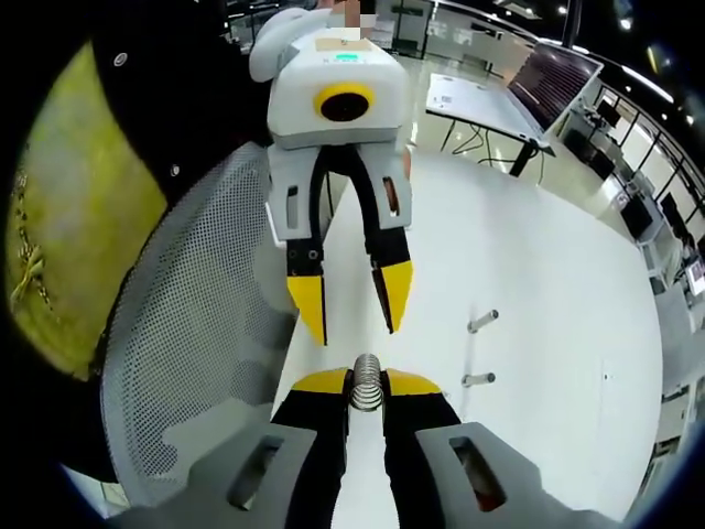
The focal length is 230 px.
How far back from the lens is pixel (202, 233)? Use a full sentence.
The range from the camera to pixel (202, 233) is 19.1cm.
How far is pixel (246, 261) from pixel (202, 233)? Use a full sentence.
Going straight from pixel (246, 261) to pixel (202, 233) covers 6.5cm.
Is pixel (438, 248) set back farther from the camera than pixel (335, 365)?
yes
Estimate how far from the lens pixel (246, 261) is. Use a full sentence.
Pixel (246, 261) is at a depth of 24.4cm.
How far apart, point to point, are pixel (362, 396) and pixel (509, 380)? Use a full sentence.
Pixel (362, 396) and pixel (509, 380) sit about 26.4cm from each other.
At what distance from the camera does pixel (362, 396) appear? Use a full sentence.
Seen from the camera, pixel (362, 396) lies at a depth of 9.9cm.
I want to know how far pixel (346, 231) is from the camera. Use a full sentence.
Measured from the camera, pixel (346, 231) is 35.1cm away.
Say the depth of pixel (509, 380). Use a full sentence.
The depth of pixel (509, 380) is 24.5cm.
